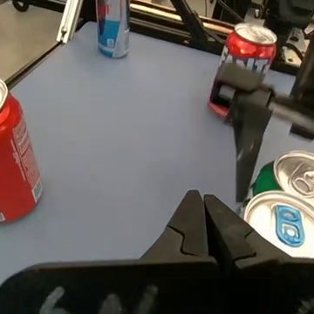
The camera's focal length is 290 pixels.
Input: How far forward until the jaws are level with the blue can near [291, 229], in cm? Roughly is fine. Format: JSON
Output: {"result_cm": 3}
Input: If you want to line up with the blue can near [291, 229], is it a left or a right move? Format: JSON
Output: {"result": "right"}
